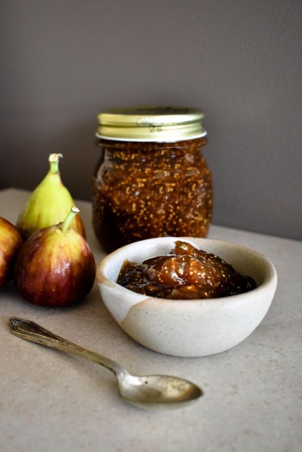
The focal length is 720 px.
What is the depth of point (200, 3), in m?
0.573
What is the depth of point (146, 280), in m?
0.429
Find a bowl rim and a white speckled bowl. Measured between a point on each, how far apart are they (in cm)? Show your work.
Bowl rim: pixel (196, 300), depth ≈ 38.5 cm
White speckled bowl: pixel (188, 314), depth ≈ 38.4 cm
Difference in the image plane ≈ 0.9 cm
Depth difference = 38.5 - 38.4 = 0.1 cm
Distance = sqrt(difference in the image plane^2 + depth difference^2) = sqrt(0.9^2 + 0.1^2) = 0.9 cm
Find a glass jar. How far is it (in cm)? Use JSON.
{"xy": [151, 176], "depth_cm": 51.9}
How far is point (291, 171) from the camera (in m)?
0.583
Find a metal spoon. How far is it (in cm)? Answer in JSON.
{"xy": [126, 382], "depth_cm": 38.1}
